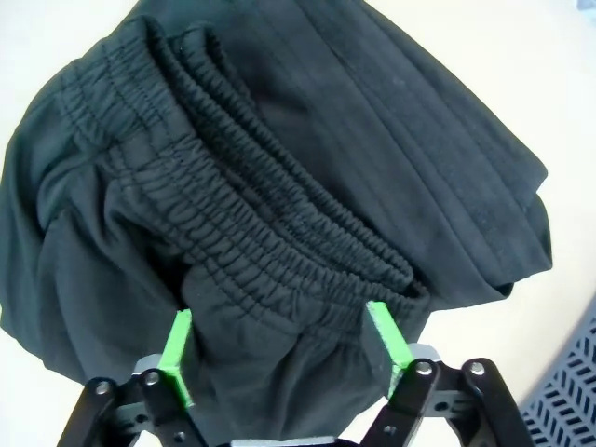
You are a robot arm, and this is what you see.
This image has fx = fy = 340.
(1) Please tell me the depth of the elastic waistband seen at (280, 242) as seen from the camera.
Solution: 12.0 centimetres
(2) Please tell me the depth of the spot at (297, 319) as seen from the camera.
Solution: 12.9 centimetres
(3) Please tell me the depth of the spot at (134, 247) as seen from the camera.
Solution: 11.2 centimetres
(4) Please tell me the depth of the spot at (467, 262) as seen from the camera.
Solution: 13.8 centimetres
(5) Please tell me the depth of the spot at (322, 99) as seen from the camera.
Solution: 12.4 centimetres
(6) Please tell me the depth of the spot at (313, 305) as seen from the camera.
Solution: 12.9 centimetres
